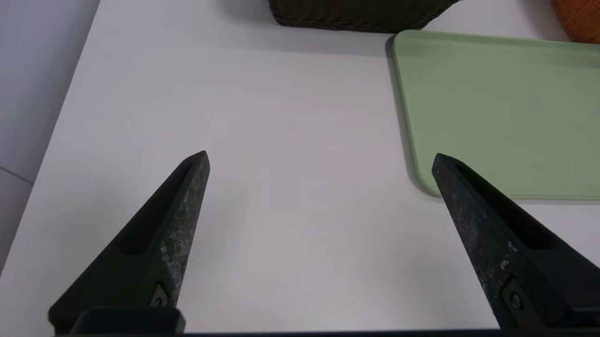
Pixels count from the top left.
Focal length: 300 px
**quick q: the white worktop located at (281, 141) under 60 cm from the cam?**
yes

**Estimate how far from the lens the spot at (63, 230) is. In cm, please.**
about 29.6 cm

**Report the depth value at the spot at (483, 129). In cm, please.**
about 39.6 cm

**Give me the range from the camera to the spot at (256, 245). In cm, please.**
about 30.8 cm

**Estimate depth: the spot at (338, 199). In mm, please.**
about 338 mm

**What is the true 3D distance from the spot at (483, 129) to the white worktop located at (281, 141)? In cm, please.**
about 26.8 cm

